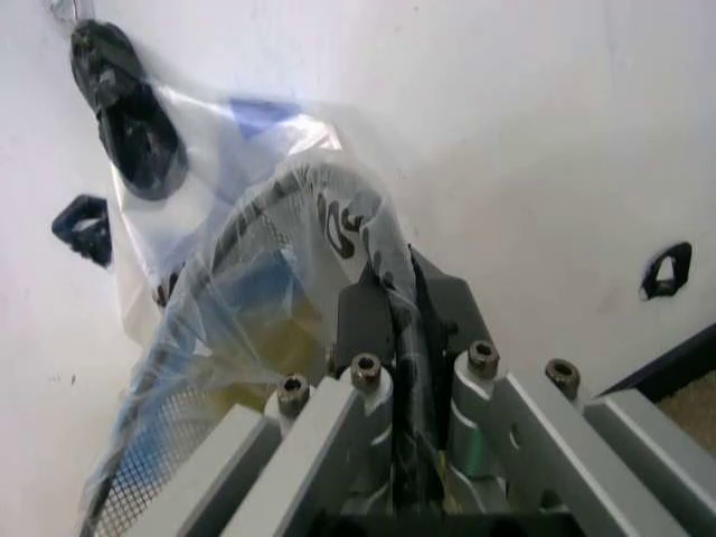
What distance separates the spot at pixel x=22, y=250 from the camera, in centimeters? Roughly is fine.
36 cm

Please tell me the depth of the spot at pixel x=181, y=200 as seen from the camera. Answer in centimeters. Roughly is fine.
33 cm

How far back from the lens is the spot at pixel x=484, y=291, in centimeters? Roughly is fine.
41 cm

